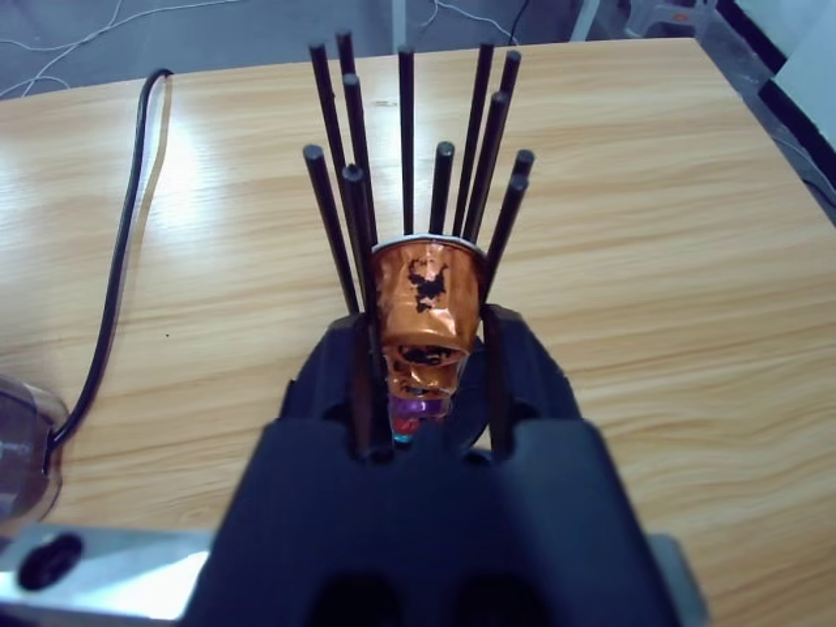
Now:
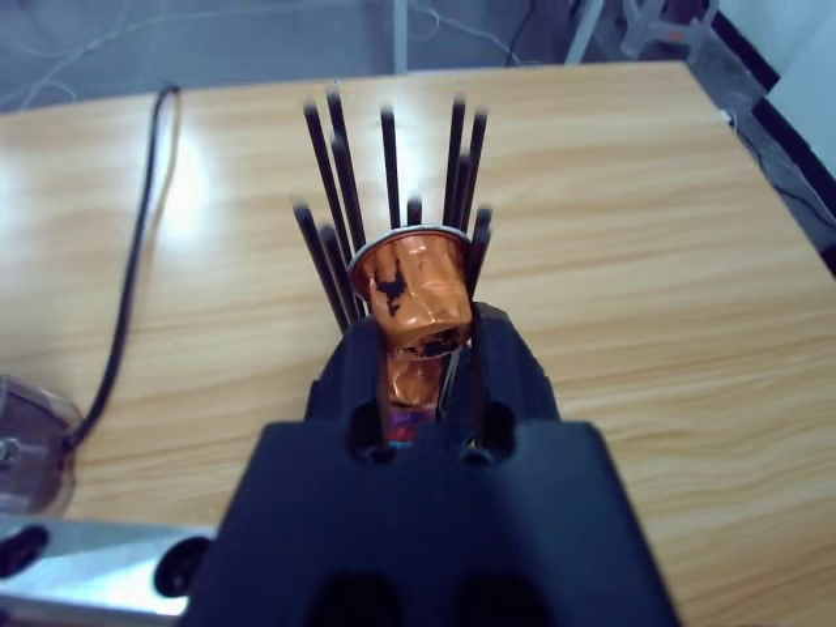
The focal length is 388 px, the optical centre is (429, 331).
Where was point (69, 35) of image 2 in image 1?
[65, 29]
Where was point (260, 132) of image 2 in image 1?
[253, 114]
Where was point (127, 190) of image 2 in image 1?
[115, 176]
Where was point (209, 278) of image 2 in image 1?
[201, 266]
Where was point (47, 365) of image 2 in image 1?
[34, 359]
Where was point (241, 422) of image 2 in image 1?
[235, 416]
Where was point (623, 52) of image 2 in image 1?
[627, 33]
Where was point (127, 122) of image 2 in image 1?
[116, 107]
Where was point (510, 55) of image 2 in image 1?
[510, 39]
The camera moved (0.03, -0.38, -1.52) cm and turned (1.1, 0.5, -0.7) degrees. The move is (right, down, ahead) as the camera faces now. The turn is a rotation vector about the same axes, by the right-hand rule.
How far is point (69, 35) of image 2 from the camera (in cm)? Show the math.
Same point in image 1: (65, 29)
Lens distortion: too large to triangulate
Depth by eye ≈ 168.4 cm
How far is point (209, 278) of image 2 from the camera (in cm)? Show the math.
Same point in image 1: (201, 266)
Lens distortion: small
With the camera's turn undone = (201, 266) rotated by (-1.1, -0.5, 0.7) degrees = (198, 271)
Shift in x = 198 - 209 = -11 px
Pixels from centre = 198 - 429 = -231 px
Depth = (focal length * move right - pixels from centre * move ahead) / shift = (388 * 0.03 - (-231) * (-1.52)) / (-11) = (11.64 - 351.12) / (-11) = -339.48 / (-11) = 30.9 cm
